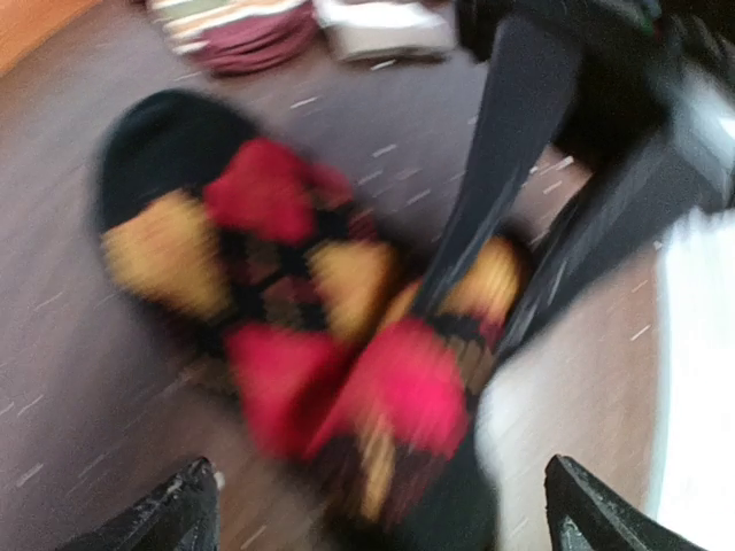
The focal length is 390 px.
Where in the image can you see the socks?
(333, 333)

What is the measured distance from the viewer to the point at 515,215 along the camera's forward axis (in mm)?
164

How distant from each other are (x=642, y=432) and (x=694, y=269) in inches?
4.53

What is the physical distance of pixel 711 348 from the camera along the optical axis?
0.498 ft

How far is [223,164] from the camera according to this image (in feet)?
0.425

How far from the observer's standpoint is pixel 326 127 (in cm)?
16.9

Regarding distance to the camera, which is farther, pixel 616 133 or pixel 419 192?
pixel 419 192

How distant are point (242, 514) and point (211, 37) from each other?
0.232 metres

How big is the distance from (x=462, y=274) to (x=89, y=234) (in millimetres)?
143

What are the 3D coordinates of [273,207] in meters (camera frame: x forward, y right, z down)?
(0.128, -0.036, -0.027)

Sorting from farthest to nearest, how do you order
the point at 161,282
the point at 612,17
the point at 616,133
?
the point at 161,282
the point at 616,133
the point at 612,17

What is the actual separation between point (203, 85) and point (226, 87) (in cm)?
1.4

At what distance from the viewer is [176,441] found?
102 millimetres

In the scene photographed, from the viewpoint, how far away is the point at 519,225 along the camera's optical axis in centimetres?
16.2

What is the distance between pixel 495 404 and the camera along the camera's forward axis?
12.4cm

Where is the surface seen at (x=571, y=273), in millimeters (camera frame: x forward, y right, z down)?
(76, 42, -3)

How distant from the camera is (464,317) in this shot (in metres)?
0.082

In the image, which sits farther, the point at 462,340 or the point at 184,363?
the point at 184,363
